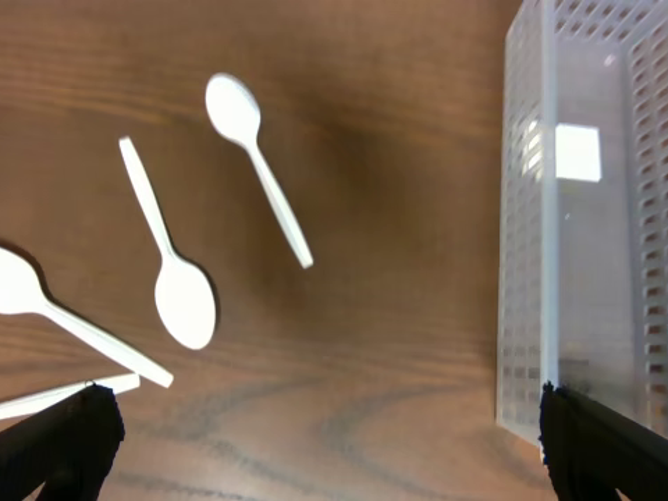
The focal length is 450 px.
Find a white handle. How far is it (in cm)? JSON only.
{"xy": [91, 334], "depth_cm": 30.7}
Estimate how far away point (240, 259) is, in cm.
32.6
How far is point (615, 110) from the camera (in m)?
0.369
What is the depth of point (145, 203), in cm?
33.0
